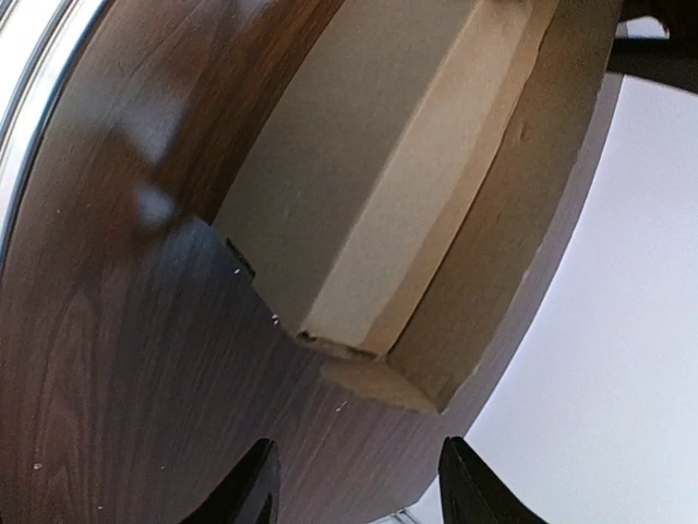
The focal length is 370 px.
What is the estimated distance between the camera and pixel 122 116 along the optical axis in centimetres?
14.3

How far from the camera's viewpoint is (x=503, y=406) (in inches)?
23.90

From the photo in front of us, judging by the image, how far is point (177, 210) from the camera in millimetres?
177

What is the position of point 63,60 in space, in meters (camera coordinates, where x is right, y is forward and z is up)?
(-0.129, 0.112, 0.088)

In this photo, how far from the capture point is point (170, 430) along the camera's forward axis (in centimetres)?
20.7

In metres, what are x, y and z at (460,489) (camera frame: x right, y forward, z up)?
(0.025, 0.072, -0.053)

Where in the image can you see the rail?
(33, 44)

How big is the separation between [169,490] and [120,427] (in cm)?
7.6

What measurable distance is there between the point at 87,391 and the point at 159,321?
0.065 metres

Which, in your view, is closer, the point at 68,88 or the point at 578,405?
the point at 68,88

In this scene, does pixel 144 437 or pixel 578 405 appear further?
pixel 578 405

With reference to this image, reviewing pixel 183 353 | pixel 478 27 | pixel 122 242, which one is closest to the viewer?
pixel 478 27

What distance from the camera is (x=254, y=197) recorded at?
0.163 m

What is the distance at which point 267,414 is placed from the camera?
9.88 inches

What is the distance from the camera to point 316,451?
0.294m

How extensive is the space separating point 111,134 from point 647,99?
853mm

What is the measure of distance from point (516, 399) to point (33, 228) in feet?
2.289

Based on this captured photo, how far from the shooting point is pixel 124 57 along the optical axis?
13.2 cm
